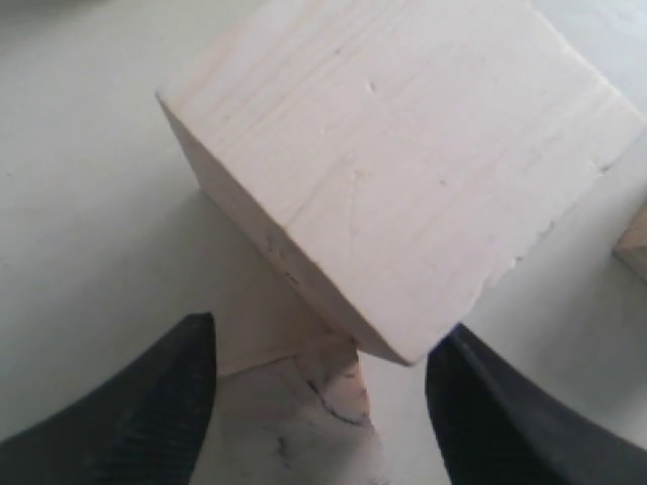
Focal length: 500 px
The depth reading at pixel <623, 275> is 0.195 metres.
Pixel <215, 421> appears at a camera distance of 0.165 metres.
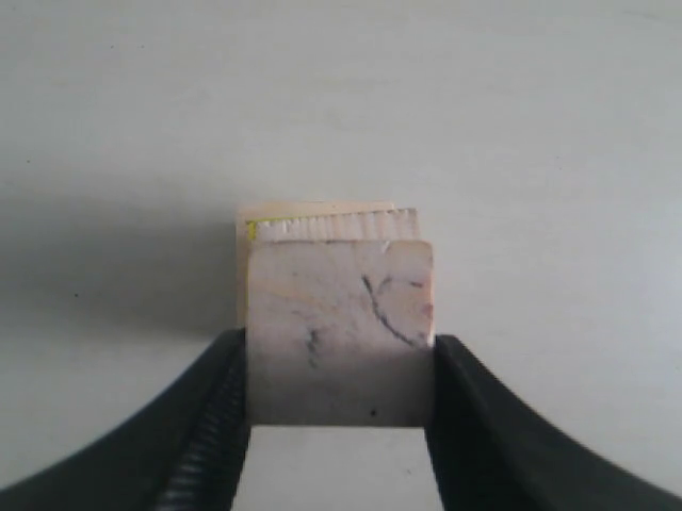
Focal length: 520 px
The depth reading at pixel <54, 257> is 0.324 metres.
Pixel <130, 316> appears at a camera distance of 0.326 metres.
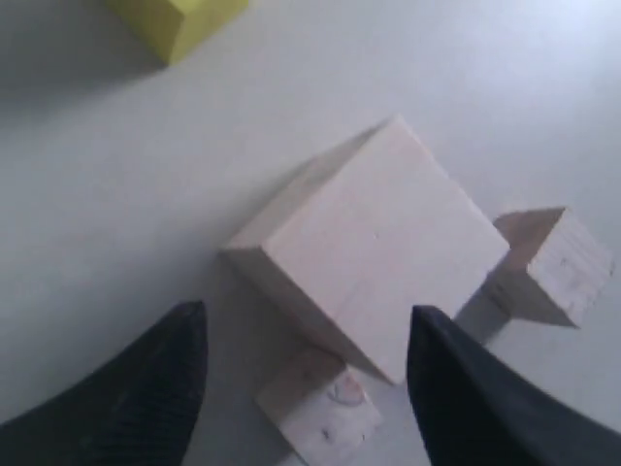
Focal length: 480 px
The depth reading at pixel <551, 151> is 0.333 metres.
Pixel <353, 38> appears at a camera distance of 0.285 metres.
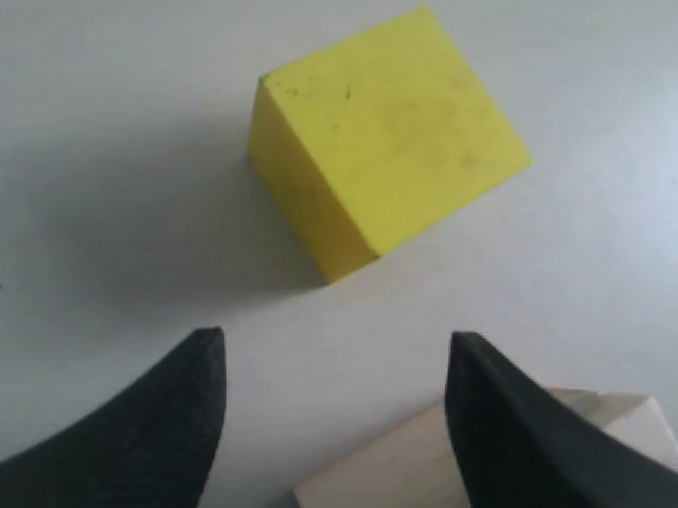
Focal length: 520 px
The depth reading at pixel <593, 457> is 0.071 metres.
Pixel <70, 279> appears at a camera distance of 0.172 metres.
